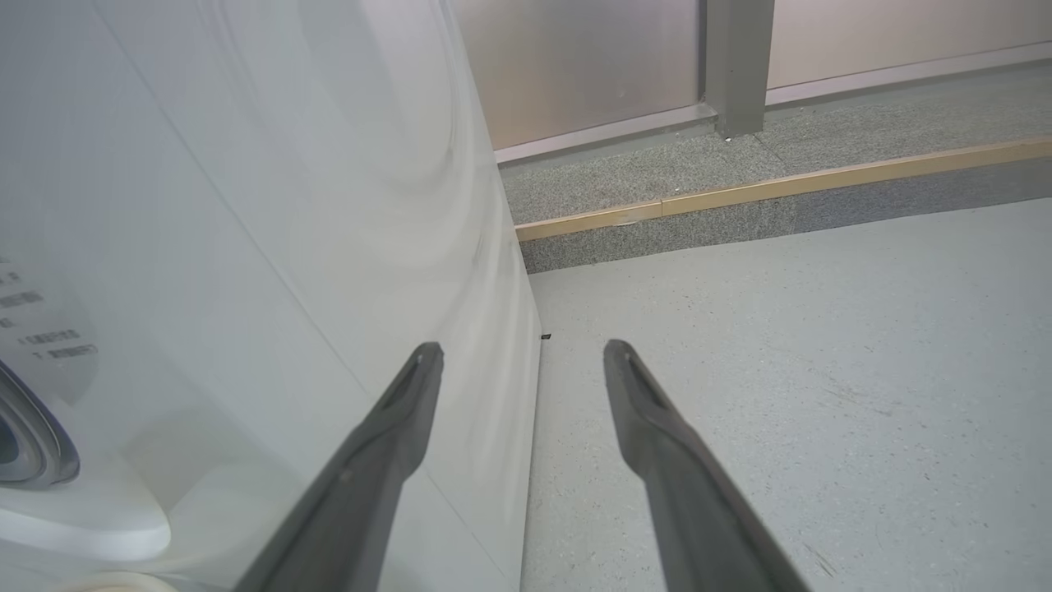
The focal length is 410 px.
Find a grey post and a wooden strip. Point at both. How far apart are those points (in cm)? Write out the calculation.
Grey post: pixel (746, 56), depth: about 81.0 cm
Wooden strip: pixel (622, 215), depth: about 78.5 cm
Gap in the image plane: about 42.6 cm
Depth gap = 81.0 - 78.5 = 2.5 cm
Total distance = sqrt(gap in the image plane^2 + depth gap^2) = sqrt(42.6^2 + 2.5^2) = 42.7 cm
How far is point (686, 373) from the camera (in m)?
0.587
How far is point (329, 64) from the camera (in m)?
0.208
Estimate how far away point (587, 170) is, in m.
0.931
